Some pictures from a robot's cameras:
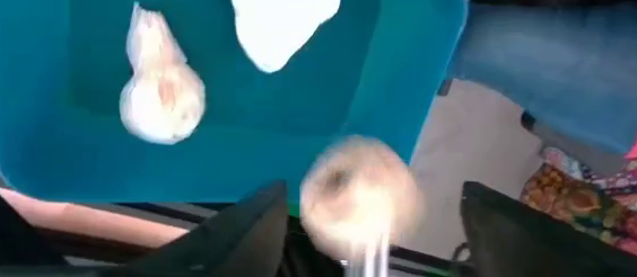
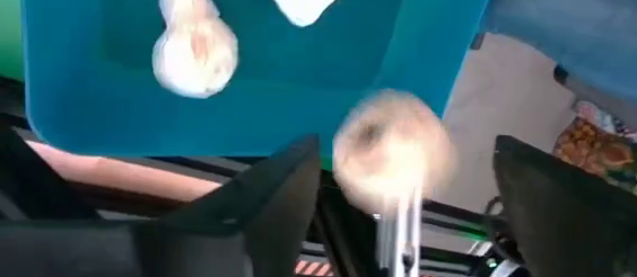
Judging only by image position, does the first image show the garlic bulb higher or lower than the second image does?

lower

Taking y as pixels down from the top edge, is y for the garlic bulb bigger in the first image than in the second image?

yes

